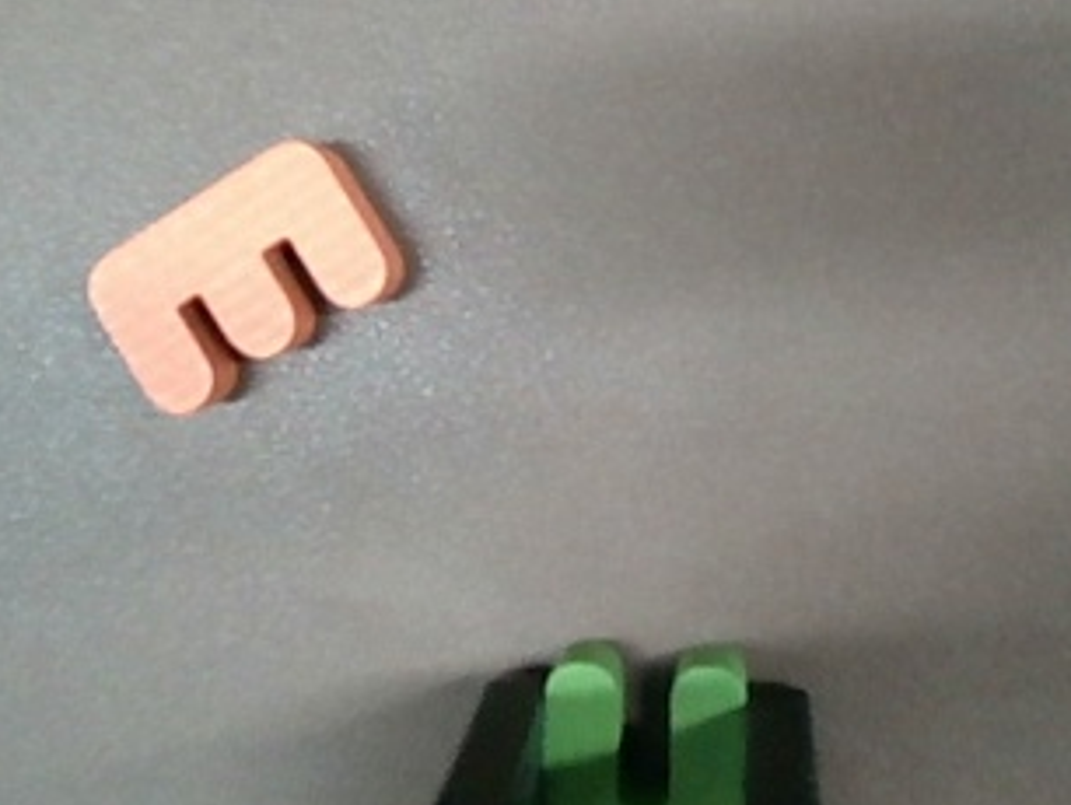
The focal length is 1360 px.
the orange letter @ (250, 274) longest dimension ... 0.03 metres
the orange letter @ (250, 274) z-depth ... 0.15 metres
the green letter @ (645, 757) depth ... 0.16 metres
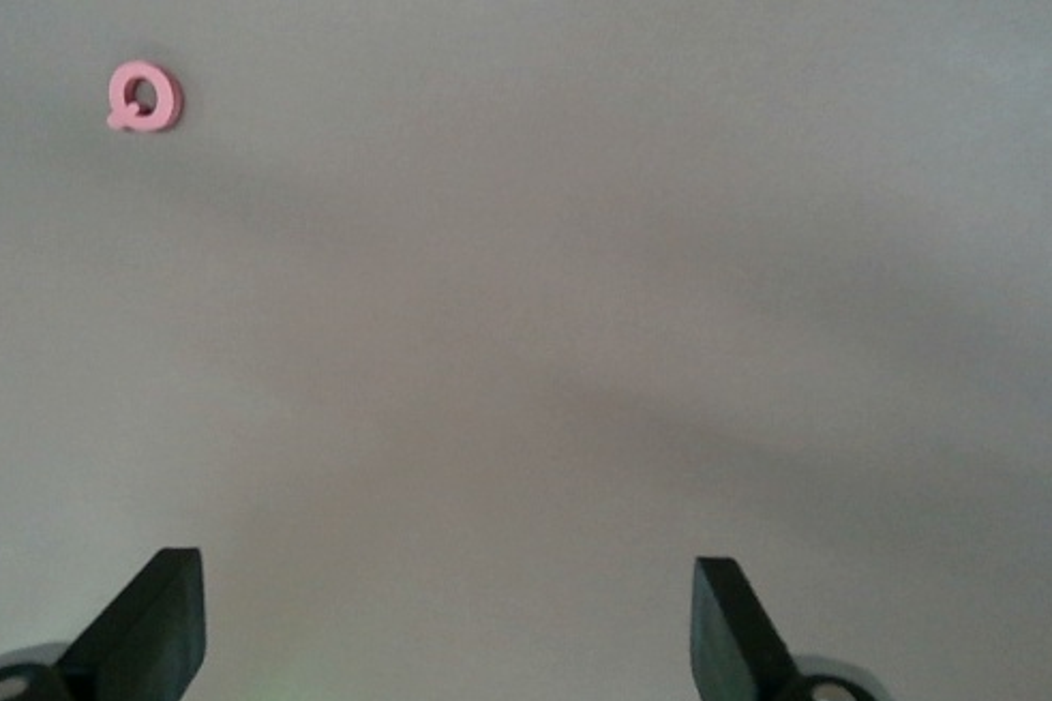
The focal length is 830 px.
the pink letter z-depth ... 0.40 metres
